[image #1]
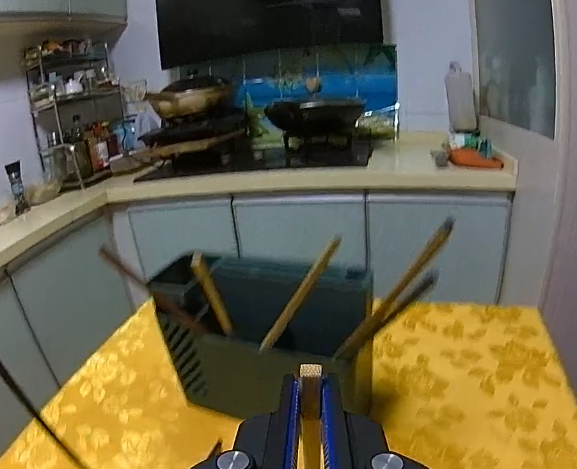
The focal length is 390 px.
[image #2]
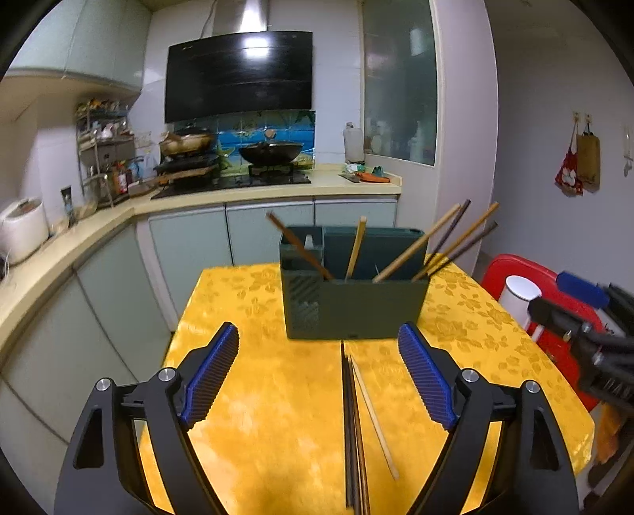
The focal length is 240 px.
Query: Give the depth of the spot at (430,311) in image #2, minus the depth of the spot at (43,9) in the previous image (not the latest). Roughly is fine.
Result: -592 millimeters
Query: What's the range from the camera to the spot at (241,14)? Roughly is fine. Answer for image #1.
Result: 1282 millimeters
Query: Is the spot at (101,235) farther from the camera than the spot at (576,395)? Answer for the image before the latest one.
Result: yes
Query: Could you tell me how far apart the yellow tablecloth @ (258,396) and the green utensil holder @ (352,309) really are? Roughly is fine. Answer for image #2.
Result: 178 millimeters
